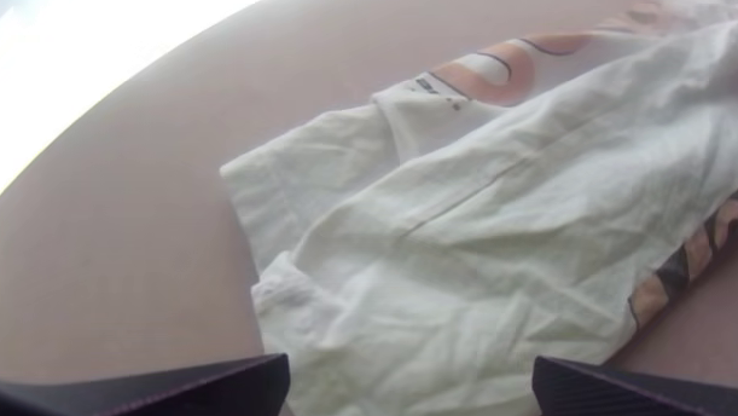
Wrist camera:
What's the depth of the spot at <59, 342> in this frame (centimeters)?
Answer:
Roughly 23.1 cm from the viewpoint.
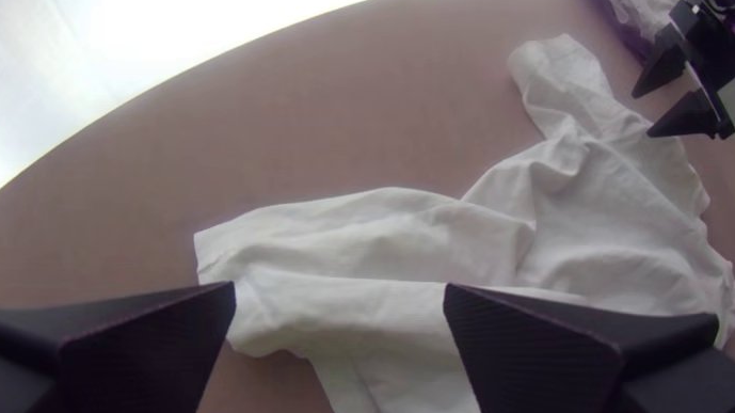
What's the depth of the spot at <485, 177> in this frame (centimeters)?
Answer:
Roughly 30.3 cm from the viewpoint.
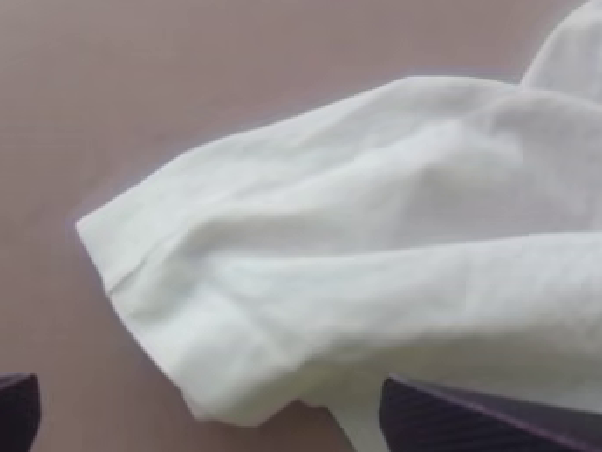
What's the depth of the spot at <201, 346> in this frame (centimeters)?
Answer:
Roughly 17.7 cm from the viewpoint.
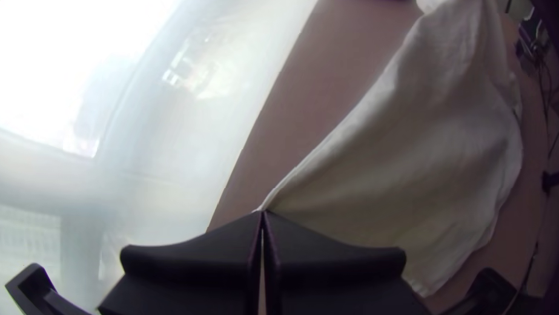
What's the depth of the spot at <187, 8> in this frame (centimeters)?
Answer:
Roughly 32.3 cm from the viewpoint.
